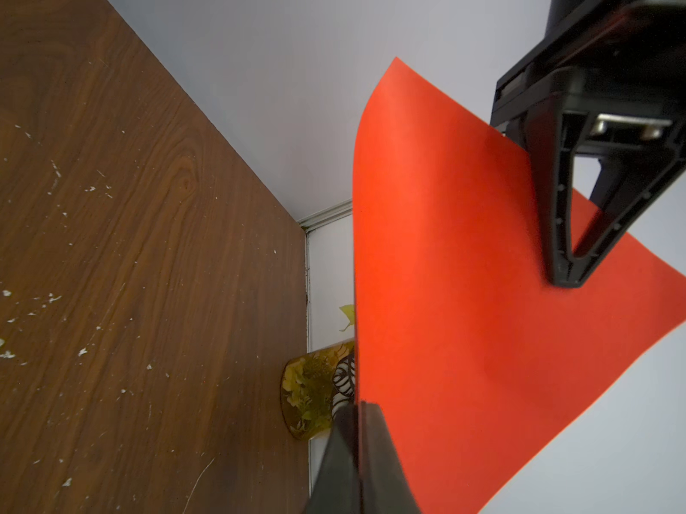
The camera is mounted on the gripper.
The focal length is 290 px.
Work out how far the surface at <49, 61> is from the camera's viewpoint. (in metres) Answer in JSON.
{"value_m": 0.349}

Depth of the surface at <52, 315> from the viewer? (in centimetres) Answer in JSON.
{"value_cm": 28.0}

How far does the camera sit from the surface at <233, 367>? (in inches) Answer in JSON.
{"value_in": 18.7}

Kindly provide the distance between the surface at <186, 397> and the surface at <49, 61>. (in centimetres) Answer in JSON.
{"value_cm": 41.5}

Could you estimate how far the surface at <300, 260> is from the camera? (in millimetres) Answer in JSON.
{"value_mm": 887}

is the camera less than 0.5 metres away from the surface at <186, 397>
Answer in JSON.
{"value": true}

